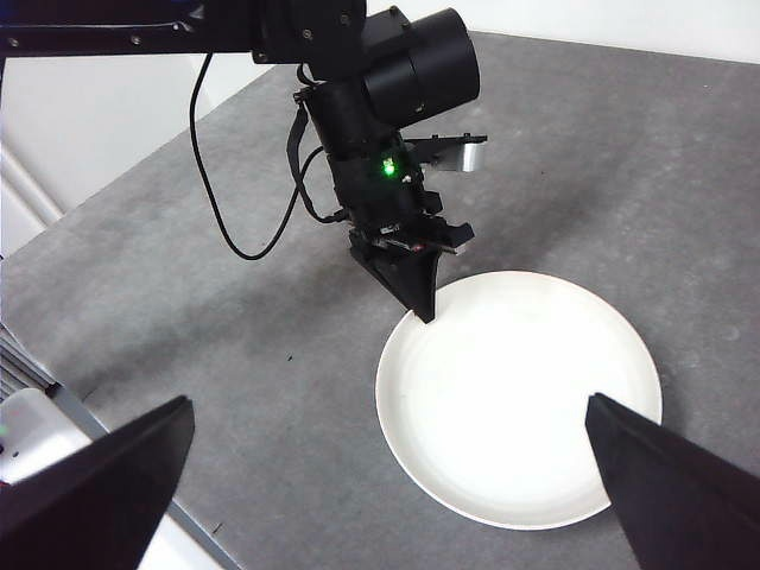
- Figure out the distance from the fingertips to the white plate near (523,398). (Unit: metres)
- 0.331 metres
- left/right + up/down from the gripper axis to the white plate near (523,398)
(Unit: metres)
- right 0.107 metres / down 0.170 metres
